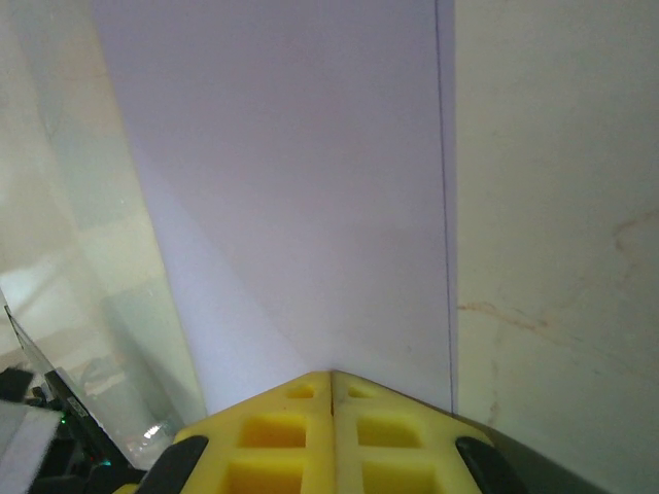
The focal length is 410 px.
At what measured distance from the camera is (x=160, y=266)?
139 mm

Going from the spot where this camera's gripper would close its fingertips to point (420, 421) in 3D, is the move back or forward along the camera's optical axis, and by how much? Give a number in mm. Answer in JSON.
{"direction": "back", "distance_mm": 24}

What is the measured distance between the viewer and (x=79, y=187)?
0.171 metres

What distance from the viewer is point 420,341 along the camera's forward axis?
0.072 metres

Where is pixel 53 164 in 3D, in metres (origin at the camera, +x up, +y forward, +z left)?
(0.039, 0.186, 0.127)

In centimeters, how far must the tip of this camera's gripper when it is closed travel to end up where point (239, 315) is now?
3.6

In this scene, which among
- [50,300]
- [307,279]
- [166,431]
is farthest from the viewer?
[50,300]

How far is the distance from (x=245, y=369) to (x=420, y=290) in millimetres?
74

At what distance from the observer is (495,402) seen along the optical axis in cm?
6.6

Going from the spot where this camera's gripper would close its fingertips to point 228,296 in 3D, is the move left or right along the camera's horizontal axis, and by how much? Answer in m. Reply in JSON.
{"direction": "left", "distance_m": 0.030}

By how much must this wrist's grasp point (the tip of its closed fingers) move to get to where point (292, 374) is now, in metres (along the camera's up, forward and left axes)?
(0.001, 0.011, 0.010)

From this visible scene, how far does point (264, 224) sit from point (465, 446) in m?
0.059

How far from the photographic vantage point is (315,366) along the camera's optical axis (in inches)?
3.83

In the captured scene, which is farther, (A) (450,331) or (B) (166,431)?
(B) (166,431)

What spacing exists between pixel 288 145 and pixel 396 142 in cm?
2.5

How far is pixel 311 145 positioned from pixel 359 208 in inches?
0.58

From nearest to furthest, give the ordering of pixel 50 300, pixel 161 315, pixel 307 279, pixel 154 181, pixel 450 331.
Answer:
1. pixel 450 331
2. pixel 307 279
3. pixel 154 181
4. pixel 161 315
5. pixel 50 300

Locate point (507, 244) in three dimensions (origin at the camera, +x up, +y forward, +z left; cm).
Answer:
(0.0, 5.5, -2.5)

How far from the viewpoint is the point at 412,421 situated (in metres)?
0.071

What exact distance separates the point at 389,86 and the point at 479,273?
31 mm

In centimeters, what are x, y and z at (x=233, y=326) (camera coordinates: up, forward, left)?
(-2.3, 11.8, 2.8)

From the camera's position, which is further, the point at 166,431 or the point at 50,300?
the point at 50,300

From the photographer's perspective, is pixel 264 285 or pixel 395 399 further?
pixel 264 285

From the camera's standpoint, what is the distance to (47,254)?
0.873 ft

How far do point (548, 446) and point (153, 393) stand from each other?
0.639ft

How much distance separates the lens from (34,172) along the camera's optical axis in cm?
21.4

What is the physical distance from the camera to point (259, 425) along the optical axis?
0.072 meters
